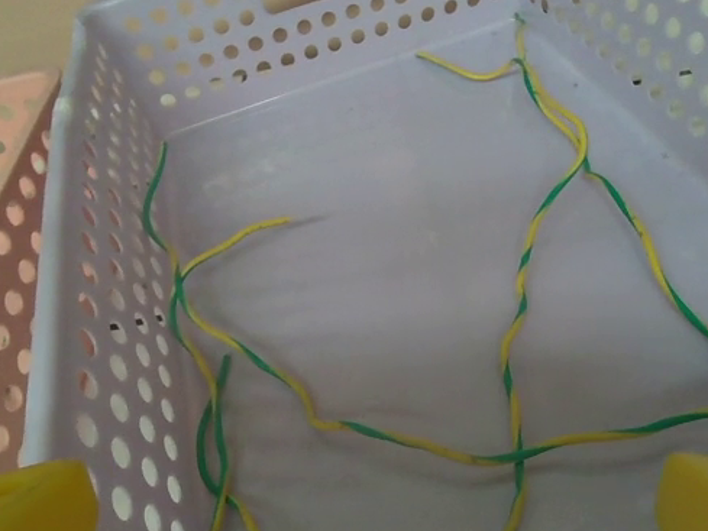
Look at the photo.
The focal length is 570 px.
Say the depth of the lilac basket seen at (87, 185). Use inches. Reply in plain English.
The camera's distance to the lilac basket seen at (87, 185) comes out to 8.8 inches.
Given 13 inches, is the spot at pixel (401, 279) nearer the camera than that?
Yes
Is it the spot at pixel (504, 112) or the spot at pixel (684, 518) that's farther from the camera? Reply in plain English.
Of the two, the spot at pixel (504, 112) and the spot at pixel (684, 518), the farther is the spot at pixel (504, 112).
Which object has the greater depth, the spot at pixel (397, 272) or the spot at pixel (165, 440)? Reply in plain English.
Checking the spot at pixel (397, 272) against the spot at pixel (165, 440), the farther from the camera turns out to be the spot at pixel (397, 272).
